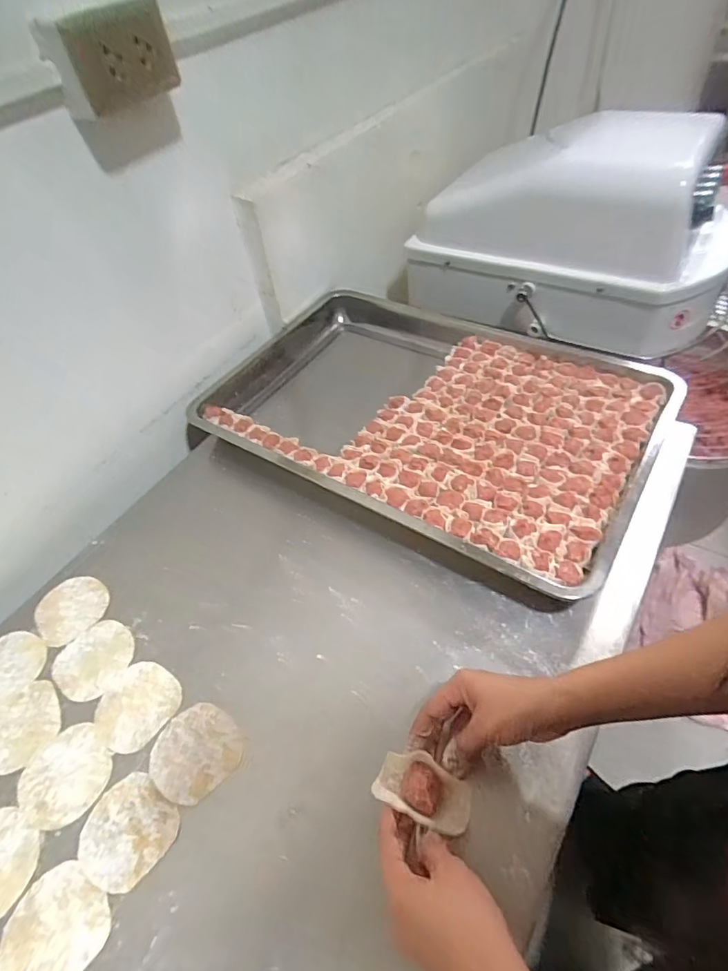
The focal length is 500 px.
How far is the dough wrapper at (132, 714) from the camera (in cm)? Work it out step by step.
Edge pixels: (172, 674), (106, 746)
Real size ≈ 9.8 cm
Apparent size = √((172 − 106)² + (746 − 674)²) = 98 px
Distance from the camera = focal length × real size / apparent size = 500 × 9.8 / 98 = 50.0 cm
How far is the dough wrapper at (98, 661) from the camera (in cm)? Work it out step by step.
Edge pixels: (127, 627), (61, 693)
Real size ≈ 10.0 cm
Apparent size = √((127 − 61)² + (693 − 627)²) = 93 px
Distance from the camera = focal length × real size / apparent size = 500 × 10.0 / 93 = 53.8 cm
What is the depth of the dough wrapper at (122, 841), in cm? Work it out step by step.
Edge pixels: (85, 875), (163, 798)
Real size ≈ 9.4 cm
Apparent size = √((163 − 85)² + (875 − 798)²) = 110 px
Distance from the camera = focal length × real size / apparent size = 500 × 9.4 / 110 = 42.7 cm
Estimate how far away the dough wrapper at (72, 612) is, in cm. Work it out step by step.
Edge pixels: (38, 634), (104, 585)
Real size ≈ 9.6 cm
Apparent size = √((104 − 38)² + (634 − 585)²) = 82 px
Distance from the camera = focal length × real size / apparent size = 500 × 9.6 / 82 = 58.5 cm
